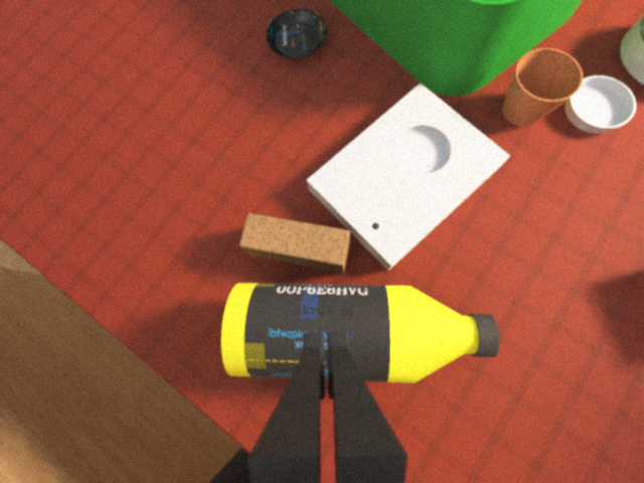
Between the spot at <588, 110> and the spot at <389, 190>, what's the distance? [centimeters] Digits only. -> 21
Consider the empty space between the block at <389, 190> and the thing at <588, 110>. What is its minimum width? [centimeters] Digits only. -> 8
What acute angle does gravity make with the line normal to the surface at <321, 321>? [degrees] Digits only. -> 9
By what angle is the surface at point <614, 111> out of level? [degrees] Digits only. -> 0
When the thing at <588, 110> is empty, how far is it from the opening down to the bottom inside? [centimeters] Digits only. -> 1
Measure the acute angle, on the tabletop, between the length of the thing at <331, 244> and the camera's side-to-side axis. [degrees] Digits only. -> 12
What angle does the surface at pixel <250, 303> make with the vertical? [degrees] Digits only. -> 61
